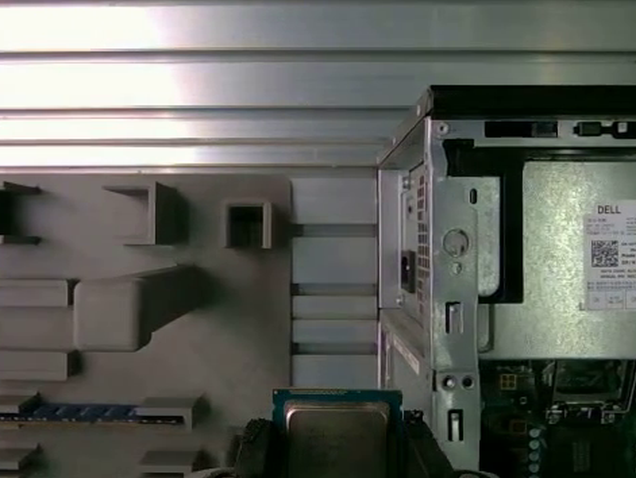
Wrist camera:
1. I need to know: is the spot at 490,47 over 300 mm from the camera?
yes
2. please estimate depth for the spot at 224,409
approximately 35.7 cm
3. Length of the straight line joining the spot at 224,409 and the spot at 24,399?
approximately 13.0 cm
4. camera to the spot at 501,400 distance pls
approximately 34.5 cm
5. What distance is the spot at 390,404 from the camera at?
approximately 15.3 cm
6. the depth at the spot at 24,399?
approximately 34.3 cm
